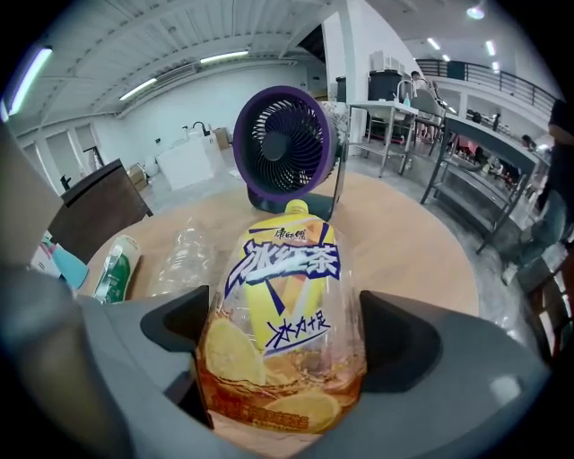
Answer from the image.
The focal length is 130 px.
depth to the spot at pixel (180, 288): 14.9 cm.
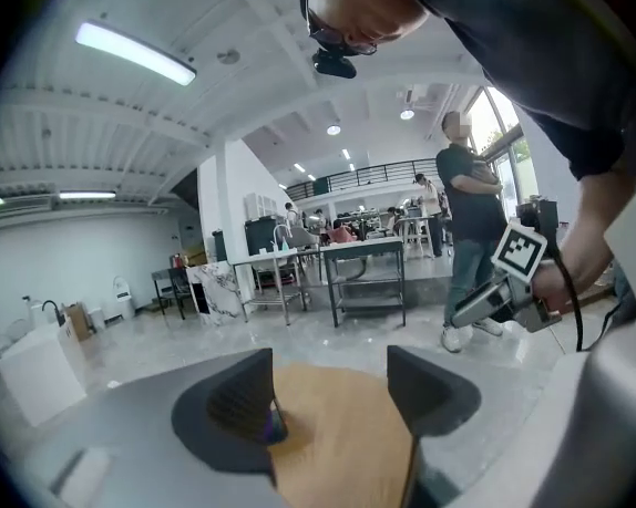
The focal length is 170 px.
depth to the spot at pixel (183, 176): 278.1 cm.
